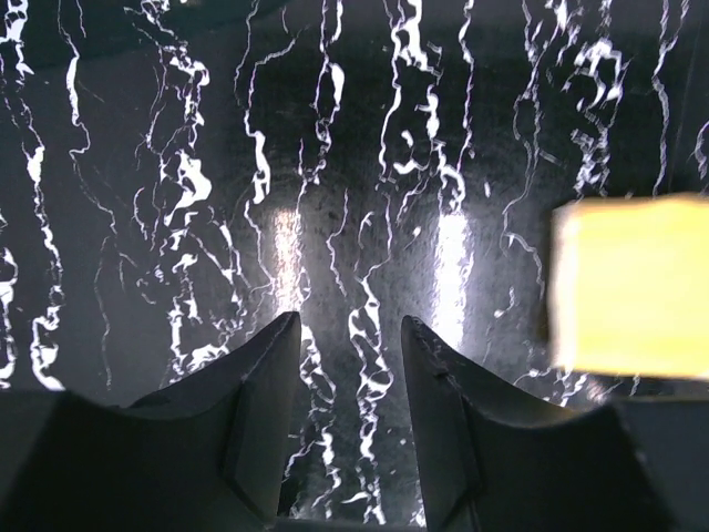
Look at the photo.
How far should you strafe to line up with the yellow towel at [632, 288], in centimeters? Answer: Right by 20.8cm.
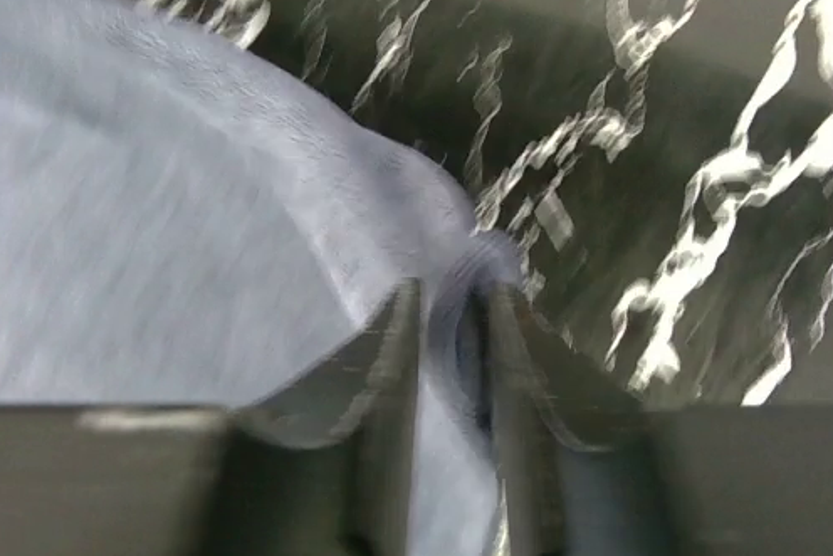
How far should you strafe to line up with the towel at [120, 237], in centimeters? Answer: Left by 13.3cm.
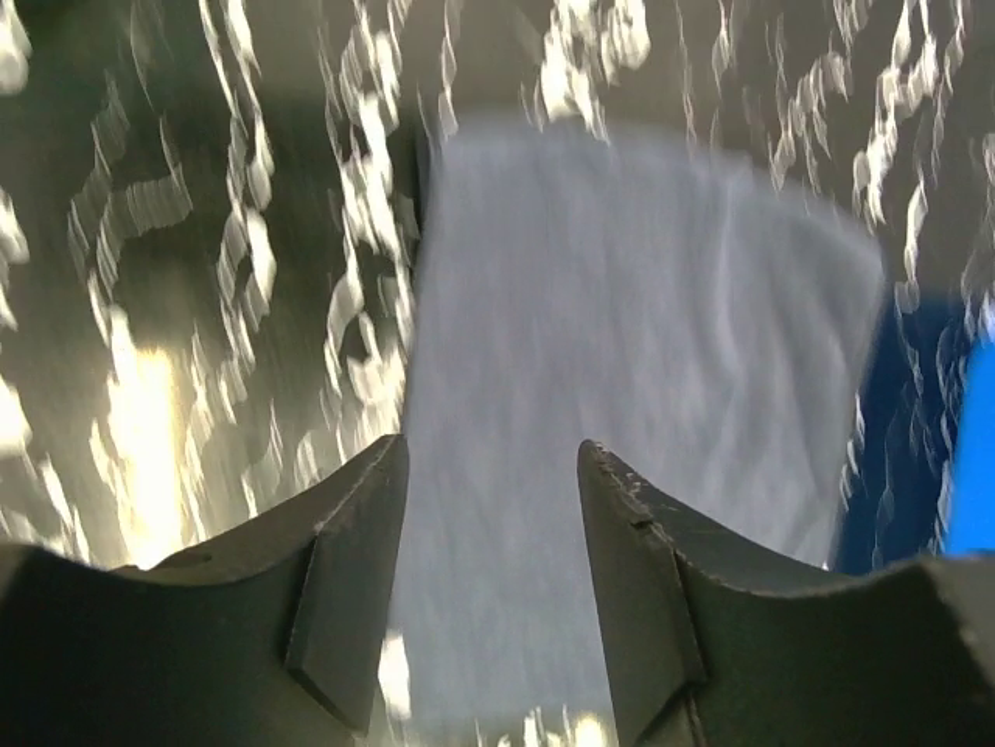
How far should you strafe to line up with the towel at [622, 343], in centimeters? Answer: Right by 7.0cm.
